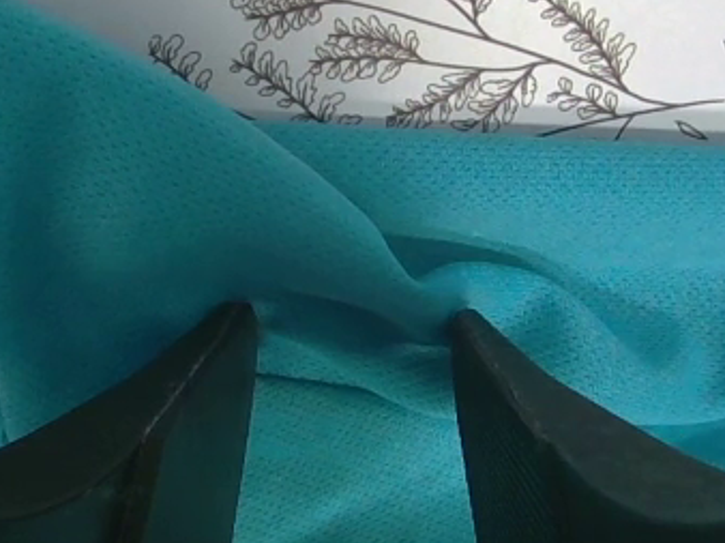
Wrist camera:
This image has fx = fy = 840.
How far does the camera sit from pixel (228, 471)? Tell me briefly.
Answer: Approximately 12.4 cm.
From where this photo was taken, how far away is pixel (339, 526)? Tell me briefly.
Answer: About 16.1 cm from the camera.
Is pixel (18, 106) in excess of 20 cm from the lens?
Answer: nope
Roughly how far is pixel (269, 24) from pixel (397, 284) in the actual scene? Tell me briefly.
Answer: approx 4.5 cm
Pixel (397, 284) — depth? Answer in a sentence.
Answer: Its depth is about 13.6 cm.
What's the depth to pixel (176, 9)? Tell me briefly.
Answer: Close to 12.0 cm.
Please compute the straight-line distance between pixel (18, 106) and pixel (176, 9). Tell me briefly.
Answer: About 2.7 cm apart.
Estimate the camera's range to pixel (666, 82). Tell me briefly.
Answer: 14.5 cm from the camera.
